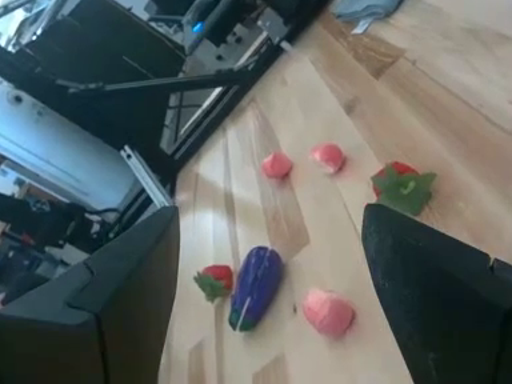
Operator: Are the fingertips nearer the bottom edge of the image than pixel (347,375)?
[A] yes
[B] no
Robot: B
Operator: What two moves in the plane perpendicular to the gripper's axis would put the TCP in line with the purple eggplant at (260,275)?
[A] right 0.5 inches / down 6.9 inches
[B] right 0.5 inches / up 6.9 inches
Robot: A
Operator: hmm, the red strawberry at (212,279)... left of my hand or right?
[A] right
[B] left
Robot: B
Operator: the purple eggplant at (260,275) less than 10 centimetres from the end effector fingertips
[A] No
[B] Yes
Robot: A
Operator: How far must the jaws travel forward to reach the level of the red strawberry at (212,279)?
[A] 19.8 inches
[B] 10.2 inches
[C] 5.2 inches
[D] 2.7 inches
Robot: B
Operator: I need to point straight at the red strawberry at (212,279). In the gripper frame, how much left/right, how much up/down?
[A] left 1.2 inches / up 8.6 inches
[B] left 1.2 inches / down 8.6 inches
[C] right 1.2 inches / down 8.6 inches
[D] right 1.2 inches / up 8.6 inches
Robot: B
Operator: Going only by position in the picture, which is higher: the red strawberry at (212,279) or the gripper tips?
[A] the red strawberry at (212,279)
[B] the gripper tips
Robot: B
